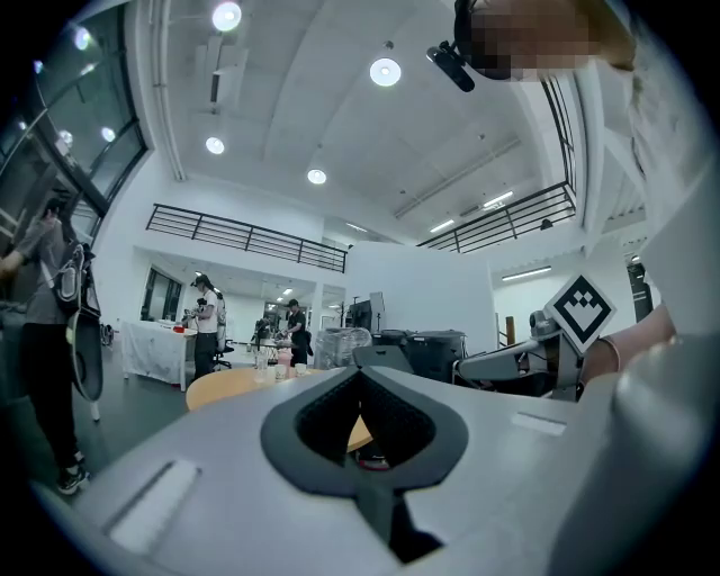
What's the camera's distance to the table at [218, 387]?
56.7 centimeters.
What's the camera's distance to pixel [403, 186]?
574.1 centimeters.
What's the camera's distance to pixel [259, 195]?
451.1 centimeters.
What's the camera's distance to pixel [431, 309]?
260.8 centimeters.
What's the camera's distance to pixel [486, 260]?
205.5 centimeters.
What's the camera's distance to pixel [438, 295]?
256.7 centimeters.
